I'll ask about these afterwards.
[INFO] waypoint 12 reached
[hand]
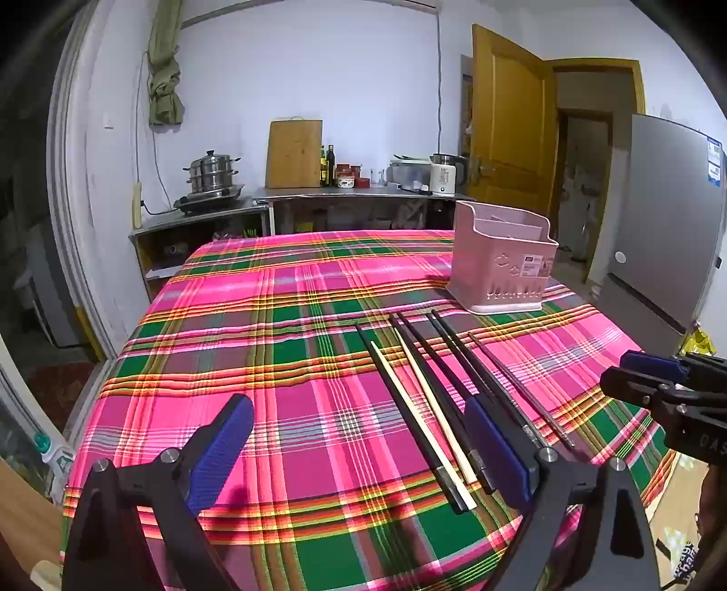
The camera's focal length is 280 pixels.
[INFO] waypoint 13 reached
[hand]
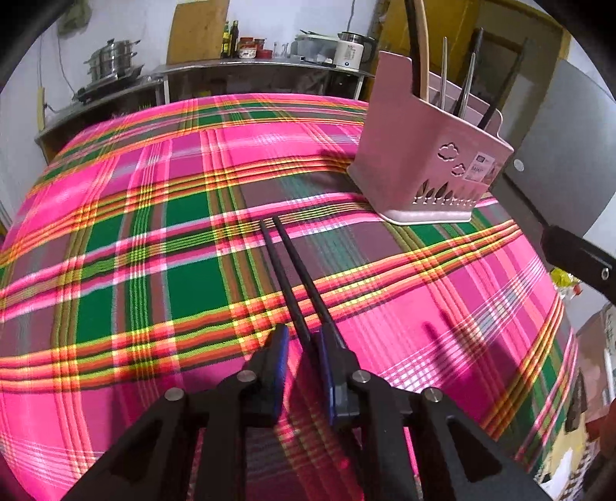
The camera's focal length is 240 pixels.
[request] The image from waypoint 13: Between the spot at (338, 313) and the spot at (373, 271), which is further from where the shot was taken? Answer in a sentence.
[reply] Of the spot at (373, 271) and the spot at (338, 313), the more distant from the viewpoint is the spot at (373, 271).
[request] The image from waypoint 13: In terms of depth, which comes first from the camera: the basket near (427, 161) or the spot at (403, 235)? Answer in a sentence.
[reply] Of the basket near (427, 161) and the spot at (403, 235), nearest the camera position is the basket near (427, 161).
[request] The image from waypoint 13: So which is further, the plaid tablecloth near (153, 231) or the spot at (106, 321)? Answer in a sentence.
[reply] When the plaid tablecloth near (153, 231) and the spot at (106, 321) are compared by camera distance, the farther is the plaid tablecloth near (153, 231).
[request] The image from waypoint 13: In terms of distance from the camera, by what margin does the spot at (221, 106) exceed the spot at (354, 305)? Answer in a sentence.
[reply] Along the optical axis, the spot at (221, 106) is offset behind the spot at (354, 305) by 181 millimeters.
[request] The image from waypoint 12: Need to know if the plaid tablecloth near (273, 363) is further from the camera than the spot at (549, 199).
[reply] No.
